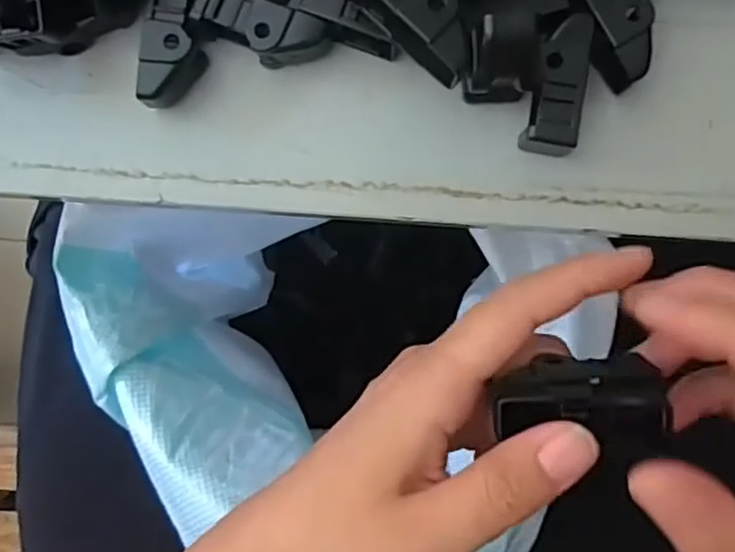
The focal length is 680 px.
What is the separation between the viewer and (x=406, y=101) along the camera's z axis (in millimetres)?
251

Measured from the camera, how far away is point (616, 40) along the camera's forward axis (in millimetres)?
227

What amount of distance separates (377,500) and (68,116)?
182 millimetres

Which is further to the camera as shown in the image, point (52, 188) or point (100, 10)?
point (52, 188)

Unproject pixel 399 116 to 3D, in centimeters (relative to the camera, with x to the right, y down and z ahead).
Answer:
(1.2, -6.0, 25.1)

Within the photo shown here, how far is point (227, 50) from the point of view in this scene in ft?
0.836

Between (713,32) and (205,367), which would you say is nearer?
(713,32)

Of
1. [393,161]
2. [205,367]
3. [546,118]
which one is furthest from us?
[205,367]

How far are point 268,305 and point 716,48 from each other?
0.406m

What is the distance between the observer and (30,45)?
23.8cm

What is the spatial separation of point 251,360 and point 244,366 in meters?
0.018

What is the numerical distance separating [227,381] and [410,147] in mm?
194

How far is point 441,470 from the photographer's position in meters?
0.205

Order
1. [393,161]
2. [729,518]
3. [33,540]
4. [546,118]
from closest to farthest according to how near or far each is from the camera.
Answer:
1. [729,518]
2. [546,118]
3. [393,161]
4. [33,540]

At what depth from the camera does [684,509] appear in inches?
7.04

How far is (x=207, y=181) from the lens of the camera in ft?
0.836

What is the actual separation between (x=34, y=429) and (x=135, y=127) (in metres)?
0.283

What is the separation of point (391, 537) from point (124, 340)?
21.0cm

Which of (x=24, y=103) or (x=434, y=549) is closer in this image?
(x=434, y=549)

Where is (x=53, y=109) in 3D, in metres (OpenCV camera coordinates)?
(-0.122, -0.065, 0.256)

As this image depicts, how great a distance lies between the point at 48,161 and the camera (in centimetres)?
25.6

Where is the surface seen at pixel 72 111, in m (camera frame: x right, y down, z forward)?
(-0.114, -0.064, 0.256)

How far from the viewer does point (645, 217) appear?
0.249 meters
